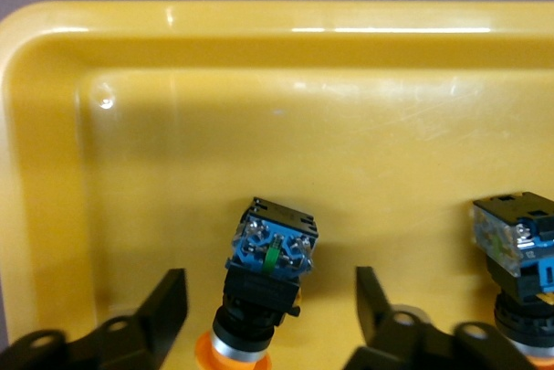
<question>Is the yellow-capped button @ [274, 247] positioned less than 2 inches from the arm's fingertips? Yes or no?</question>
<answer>yes</answer>
